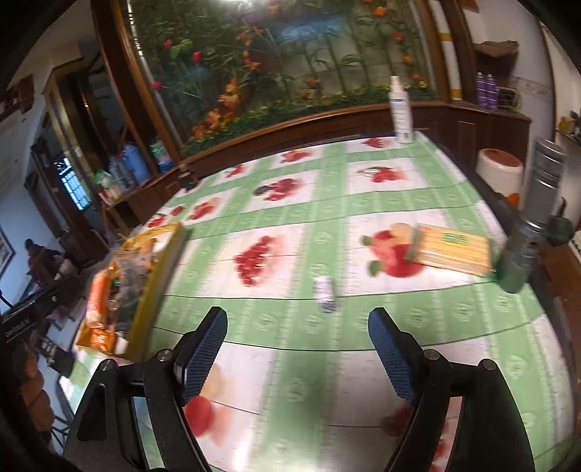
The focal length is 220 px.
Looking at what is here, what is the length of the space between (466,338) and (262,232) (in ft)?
1.008

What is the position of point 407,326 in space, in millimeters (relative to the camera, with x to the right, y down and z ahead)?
(100, 69, 175)

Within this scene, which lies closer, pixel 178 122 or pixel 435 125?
pixel 435 125

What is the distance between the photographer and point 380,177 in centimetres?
37.1

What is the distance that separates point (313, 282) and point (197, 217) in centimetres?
35.4

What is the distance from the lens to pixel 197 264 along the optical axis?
13.34 inches

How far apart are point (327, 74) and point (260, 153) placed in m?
0.629

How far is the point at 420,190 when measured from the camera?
311 mm

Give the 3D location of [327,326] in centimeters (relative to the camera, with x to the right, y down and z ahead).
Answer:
(3.0, 7.3, 20.2)

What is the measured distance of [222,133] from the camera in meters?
1.226

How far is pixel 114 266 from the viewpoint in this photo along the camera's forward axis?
0.371m

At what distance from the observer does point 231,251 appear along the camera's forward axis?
335 mm

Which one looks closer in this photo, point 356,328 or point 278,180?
point 356,328

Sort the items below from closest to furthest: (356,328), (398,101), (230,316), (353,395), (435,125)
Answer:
1. (353,395)
2. (356,328)
3. (230,316)
4. (398,101)
5. (435,125)

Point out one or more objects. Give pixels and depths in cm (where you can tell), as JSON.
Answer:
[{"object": "white spray bottle", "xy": [401, 109], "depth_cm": 40.0}, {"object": "small white packet", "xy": [325, 292], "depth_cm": 20.9}, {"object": "tray", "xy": [171, 261], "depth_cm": 34.0}, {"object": "green can", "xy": [516, 261]}, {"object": "flat yellow packet", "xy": [454, 251], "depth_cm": 19.0}]

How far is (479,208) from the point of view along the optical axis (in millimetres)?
237

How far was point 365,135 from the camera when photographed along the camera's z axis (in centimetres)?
55.5

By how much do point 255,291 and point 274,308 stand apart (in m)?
0.039
